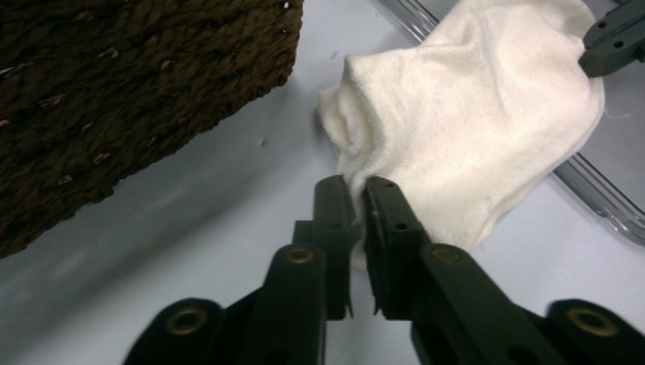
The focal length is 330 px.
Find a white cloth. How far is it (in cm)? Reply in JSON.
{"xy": [460, 114], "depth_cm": 11.8}
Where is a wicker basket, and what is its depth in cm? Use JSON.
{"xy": [128, 72], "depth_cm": 7.9}
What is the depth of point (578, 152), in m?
0.15
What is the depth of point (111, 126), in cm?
8.8
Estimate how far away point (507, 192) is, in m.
0.11
